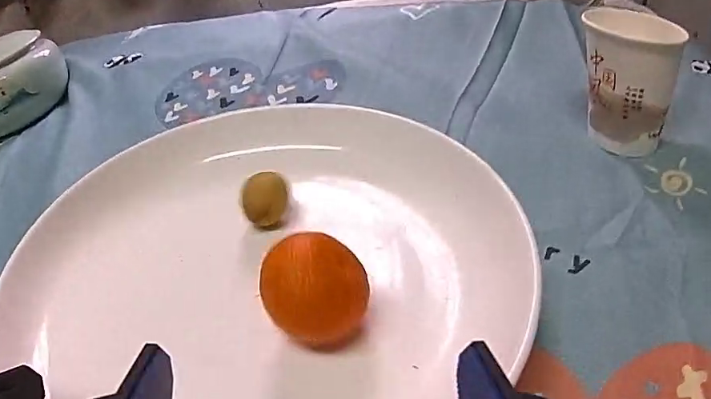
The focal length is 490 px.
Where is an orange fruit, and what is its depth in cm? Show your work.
Position in the image: (315, 289)
Endpoints: (278, 328), (353, 254)
Size in pixels = sqrt((353 - 278)^2 + (328 - 254)^2) = 105 px
Real size ≈ 4.1 cm
Distance = focal length * real size / size in pixels = 490 * 4.1 / 105 = 19.1 cm
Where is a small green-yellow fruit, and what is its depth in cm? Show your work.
Position in the image: (263, 198)
Endpoints: (265, 171), (265, 230)
Size in pixels = 230 - 171 = 59 px
Real size ≈ 3.1 cm
Distance = focal length * real size / size in pixels = 490 * 3.1 / 59 = 25.7 cm
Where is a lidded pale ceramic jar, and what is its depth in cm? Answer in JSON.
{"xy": [7, 85], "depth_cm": 41.0}
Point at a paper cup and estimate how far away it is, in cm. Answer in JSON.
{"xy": [629, 81], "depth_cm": 24.0}
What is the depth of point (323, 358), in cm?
19.8
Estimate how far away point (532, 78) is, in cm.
36.2
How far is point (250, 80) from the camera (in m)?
0.416
